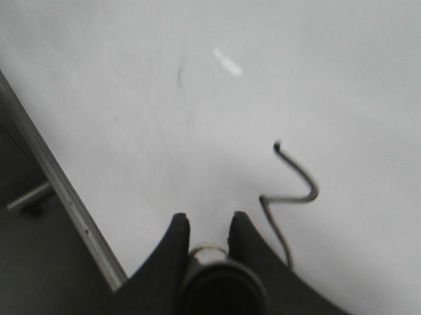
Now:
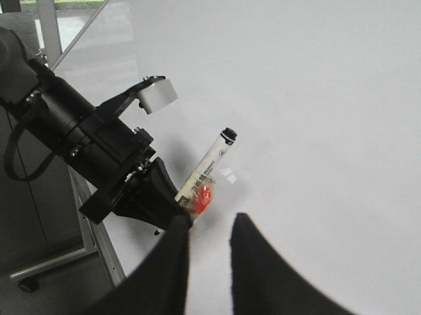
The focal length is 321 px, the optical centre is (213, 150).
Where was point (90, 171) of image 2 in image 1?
moved
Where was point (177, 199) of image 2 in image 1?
moved
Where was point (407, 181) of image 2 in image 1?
out of view
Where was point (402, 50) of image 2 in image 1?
out of view
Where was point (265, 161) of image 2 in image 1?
out of view
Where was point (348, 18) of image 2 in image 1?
out of view
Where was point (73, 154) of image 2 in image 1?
moved
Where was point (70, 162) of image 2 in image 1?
moved
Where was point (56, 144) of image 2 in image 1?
moved
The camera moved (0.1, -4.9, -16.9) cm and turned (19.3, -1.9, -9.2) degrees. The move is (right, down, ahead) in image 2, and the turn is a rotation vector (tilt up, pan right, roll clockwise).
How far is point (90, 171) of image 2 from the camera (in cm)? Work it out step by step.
In image 1: it moved, so can't triangulate
Depth: about 28.8 cm
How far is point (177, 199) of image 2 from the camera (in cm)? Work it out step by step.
In image 1: it moved, so can't triangulate
Depth: about 30.4 cm
